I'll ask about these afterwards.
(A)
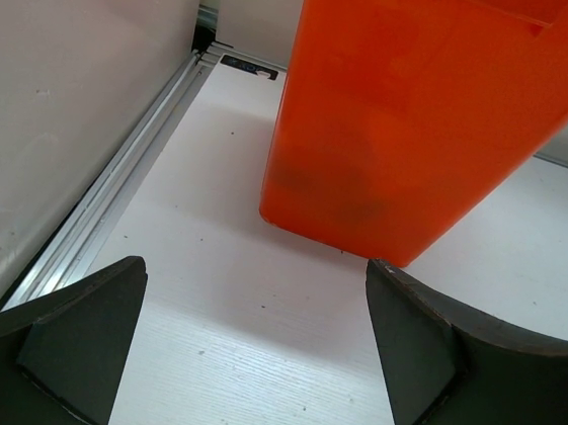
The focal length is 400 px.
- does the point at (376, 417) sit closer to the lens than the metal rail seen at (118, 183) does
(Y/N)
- Y
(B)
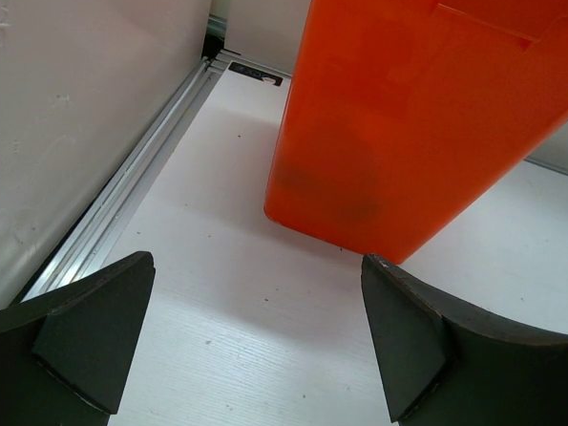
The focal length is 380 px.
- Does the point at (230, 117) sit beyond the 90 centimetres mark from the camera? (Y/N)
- N
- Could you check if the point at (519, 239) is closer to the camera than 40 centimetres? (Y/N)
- N
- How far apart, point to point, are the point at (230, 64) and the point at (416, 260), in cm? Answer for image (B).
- Best guess: 52.0 centimetres.
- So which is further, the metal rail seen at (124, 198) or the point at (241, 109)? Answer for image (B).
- The point at (241, 109).
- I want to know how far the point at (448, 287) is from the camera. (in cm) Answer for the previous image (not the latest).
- Depth: 55.0 centimetres.
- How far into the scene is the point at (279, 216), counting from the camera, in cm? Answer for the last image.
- Around 53.4 centimetres.
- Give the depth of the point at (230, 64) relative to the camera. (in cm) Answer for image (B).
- I'd say 76.1 centimetres.
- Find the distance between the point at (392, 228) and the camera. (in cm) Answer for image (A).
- Roughly 49.1 centimetres from the viewpoint.
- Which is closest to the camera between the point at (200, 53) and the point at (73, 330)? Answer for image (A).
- The point at (73, 330) is in front.
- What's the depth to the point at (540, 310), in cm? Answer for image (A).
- Approximately 56.5 centimetres.
